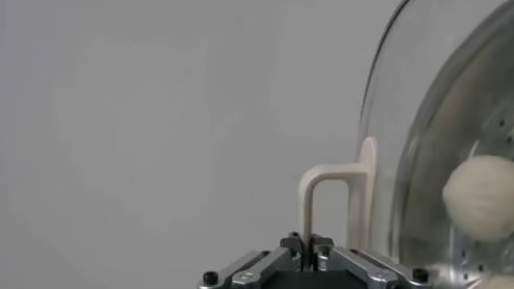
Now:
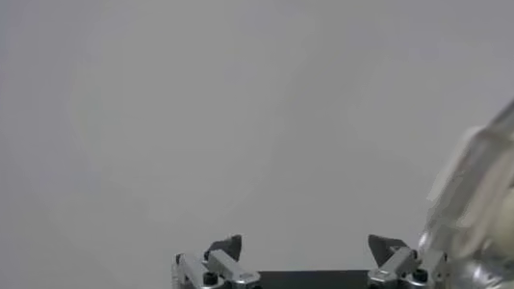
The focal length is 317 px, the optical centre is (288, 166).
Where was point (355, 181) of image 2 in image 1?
[319, 157]
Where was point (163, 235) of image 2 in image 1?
[134, 265]
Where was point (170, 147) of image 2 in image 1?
[109, 174]
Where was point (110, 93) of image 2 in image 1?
[15, 132]
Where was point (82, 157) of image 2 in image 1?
[13, 210]
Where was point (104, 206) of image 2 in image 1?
[60, 254]
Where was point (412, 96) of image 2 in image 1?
[359, 49]
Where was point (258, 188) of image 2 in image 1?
[219, 191]
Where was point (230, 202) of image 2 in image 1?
[194, 214]
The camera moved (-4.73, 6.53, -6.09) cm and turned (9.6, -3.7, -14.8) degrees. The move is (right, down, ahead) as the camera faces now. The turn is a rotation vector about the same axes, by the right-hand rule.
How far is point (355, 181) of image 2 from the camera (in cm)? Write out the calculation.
Same point in image 1: (319, 157)
Lens distortion: small
Without the rotation = (319, 157) rotated by (-9.6, 3.7, 14.8) degrees = (334, 221)
Disparity in y = 221 - 181 = 40 px
Pixels from centre = 221 - 166 = 55 px
Depth = (focal length * move down - pixels from centre * move ahead) / disparity = (317 * 6.53 - 55 * (-6.09)) / 40 = (2070.01 - (-334.95)) / 40 = 2404.96 / 40 = 60.1 cm
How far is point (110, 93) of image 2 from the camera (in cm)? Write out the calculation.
Same point in image 1: (15, 132)
Lens distortion: small
Without the rotation = (15, 132) rotated by (-9.6, 3.7, 14.8) degrees = (63, 124)
Disparity in x = 63 - 110 = -47 px
Pixels from centre = 63 - 288 = -225 px
Depth = (focal length * move right - pixels from centre * move ahead) / disparity = (317 * (-4.73) - (-225) * (-6.09)) / (-47) = (-1499.41 - 1370.25) / (-47) = -2869.66 / (-47) = 61.1 cm
